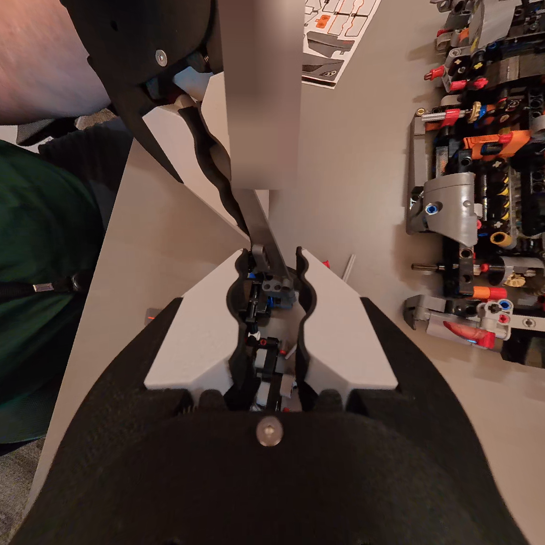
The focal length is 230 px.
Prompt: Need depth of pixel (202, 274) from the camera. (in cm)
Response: 22.8 cm, roughly.

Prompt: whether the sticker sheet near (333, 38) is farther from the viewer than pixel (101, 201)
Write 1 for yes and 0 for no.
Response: 0

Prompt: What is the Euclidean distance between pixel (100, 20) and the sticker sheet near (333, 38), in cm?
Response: Roughly 22.5 cm.

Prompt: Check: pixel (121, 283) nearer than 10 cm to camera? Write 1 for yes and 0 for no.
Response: 0

